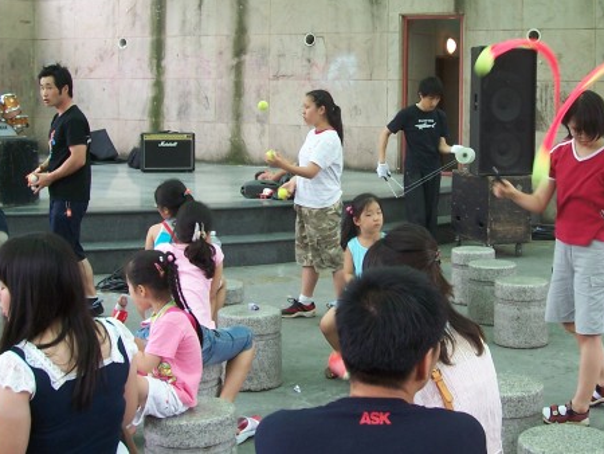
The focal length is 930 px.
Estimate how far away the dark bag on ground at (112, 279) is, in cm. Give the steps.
Edge pixels: (96, 286), (128, 286)
Physical span ≈ 26.8 cm
Apparent span = 128 − 96 = 32 px
Depth = focal length × physical span / apparent span = 930 × 26.8 / 32 = 778.9 cm
